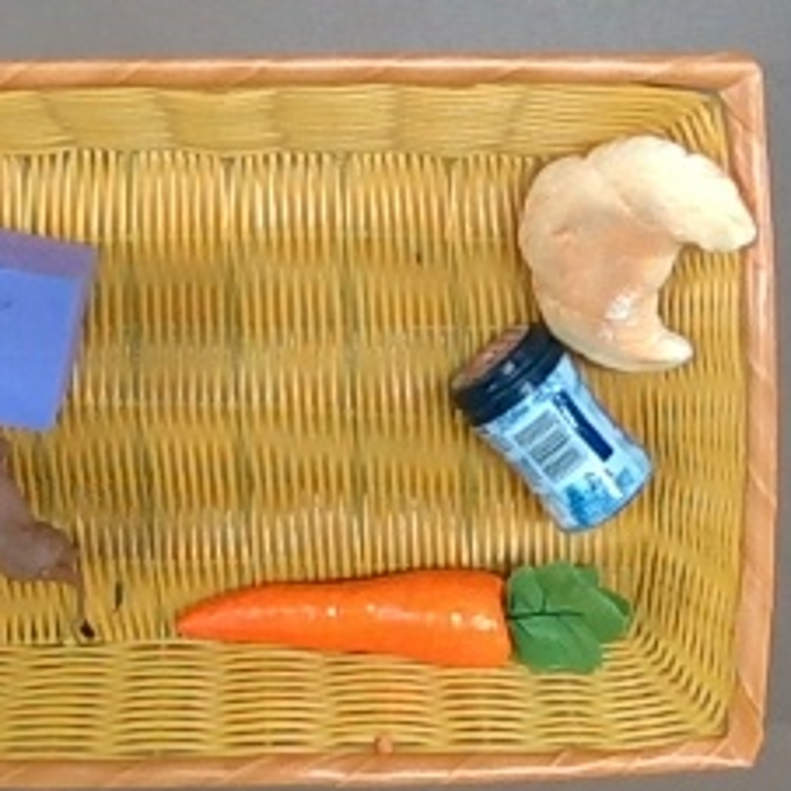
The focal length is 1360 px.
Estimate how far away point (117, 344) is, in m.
0.572
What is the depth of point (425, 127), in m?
0.535
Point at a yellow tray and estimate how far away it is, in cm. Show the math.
Pixel: (299, 218)
Edges: (237, 61), (247, 782)
Apparent span = sqrt((247 - 237)^2 + (782 - 61)^2) = 721 px
Actual span: about 28.4 cm
Depth = focal length * actual span / apparent span = 1360 * 28.4 / 721 = 53.6 cm
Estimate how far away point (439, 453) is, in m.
0.583
